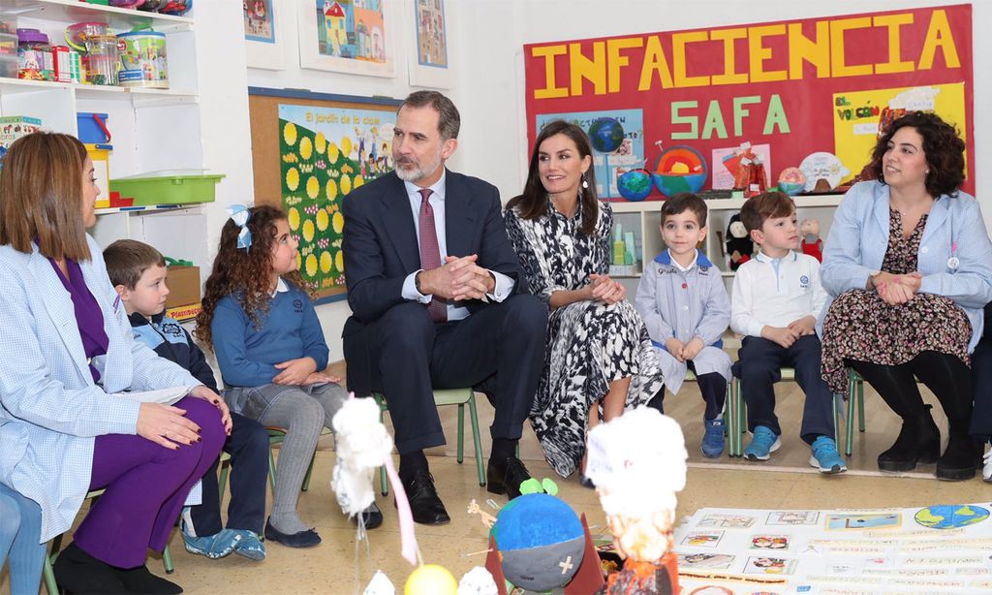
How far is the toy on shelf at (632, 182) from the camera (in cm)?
605.9
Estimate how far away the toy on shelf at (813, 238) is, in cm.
555.1
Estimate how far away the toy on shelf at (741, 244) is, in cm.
568.4
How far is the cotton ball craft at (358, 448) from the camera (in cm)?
124.5
